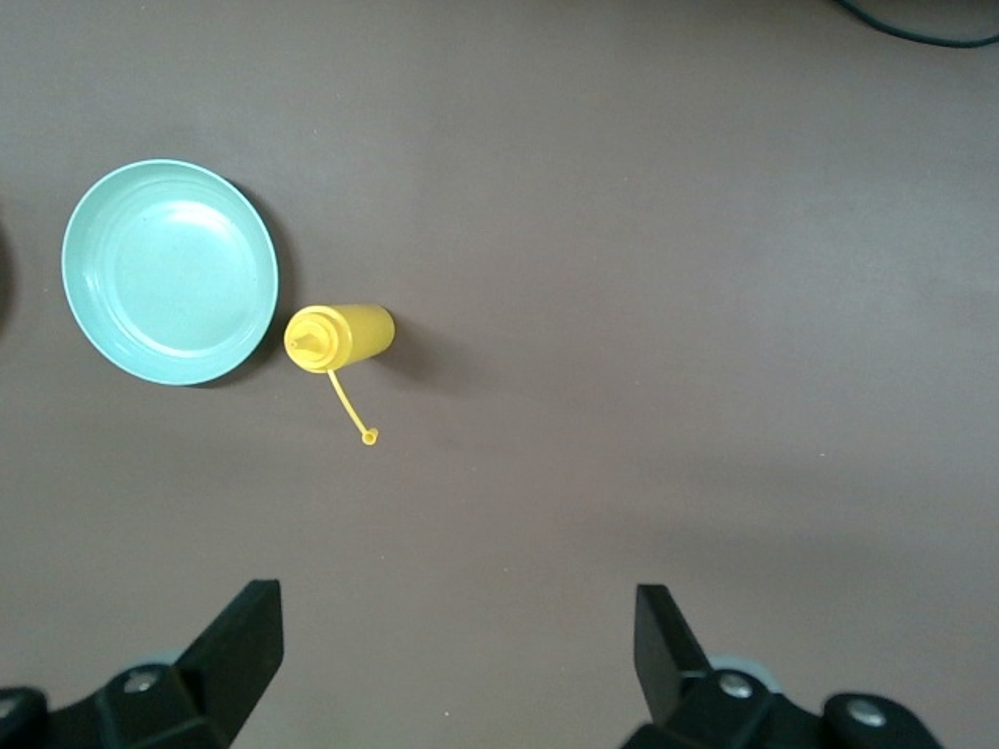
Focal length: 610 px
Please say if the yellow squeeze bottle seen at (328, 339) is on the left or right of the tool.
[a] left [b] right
[a] left
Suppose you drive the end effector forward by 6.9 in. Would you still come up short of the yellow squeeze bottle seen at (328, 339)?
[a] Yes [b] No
[a] Yes
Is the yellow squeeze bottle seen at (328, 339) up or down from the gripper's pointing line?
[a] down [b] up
[b] up
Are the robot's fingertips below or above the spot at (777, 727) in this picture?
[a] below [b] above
[b] above
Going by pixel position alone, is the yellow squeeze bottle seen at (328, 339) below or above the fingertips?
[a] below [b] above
[b] above
